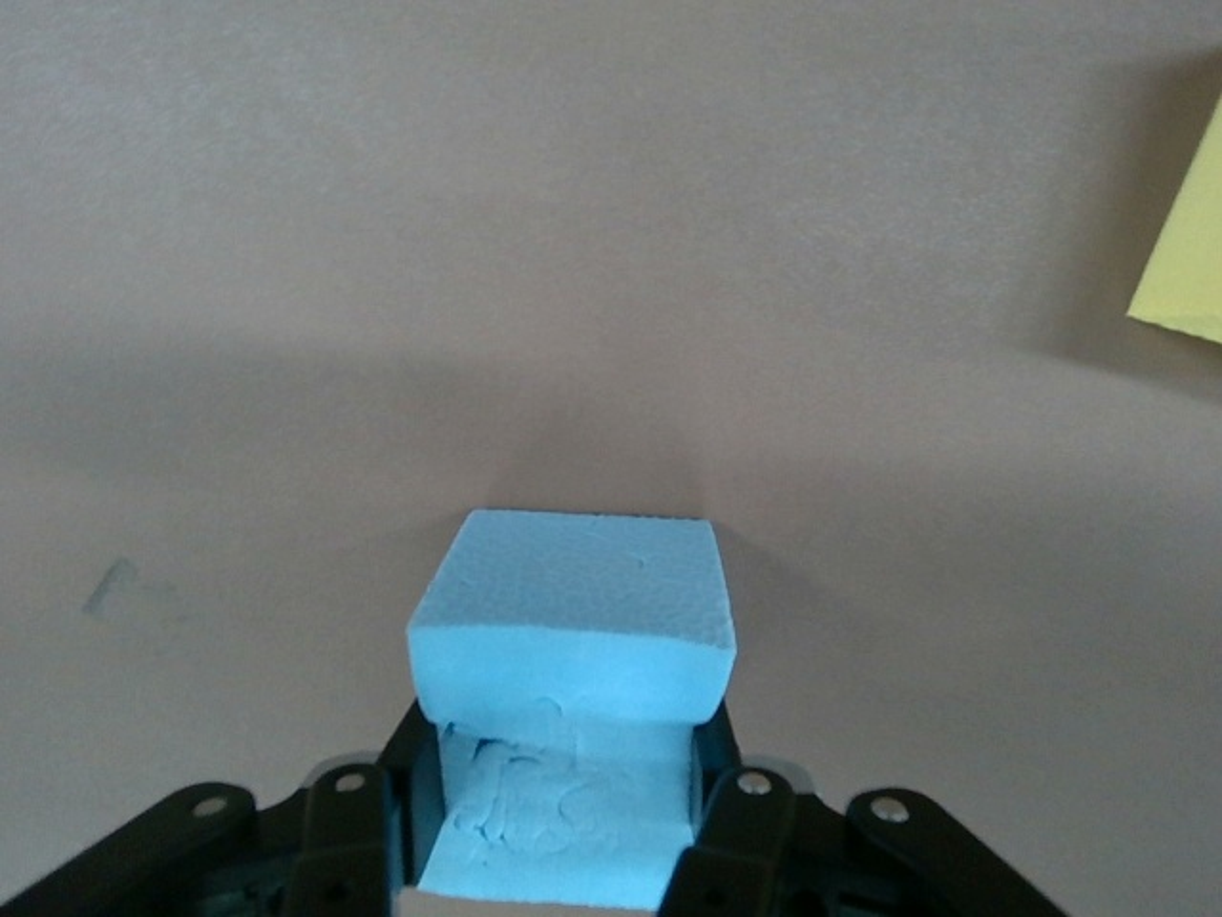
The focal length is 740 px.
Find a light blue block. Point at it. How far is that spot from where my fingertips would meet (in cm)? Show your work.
Where the fingertips would meet: at (570, 746), depth: about 16.4 cm
Light blue block: at (569, 639), depth: about 12.7 cm
Ahead = object depth - fingertip depth = 12.7 - 16.4 = -3.7 cm
Right of the fingertips: about 0.2 cm
Down from the fingertips: about -3.3 cm
Distance = sqrt(ahead^2 + right^2 + down^2) = sqrt((-3.7)^2 + 0.2^2 + (-3.3)^2) = 5.0 cm
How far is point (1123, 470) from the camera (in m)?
0.181
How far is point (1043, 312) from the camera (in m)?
0.173
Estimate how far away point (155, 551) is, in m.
0.191
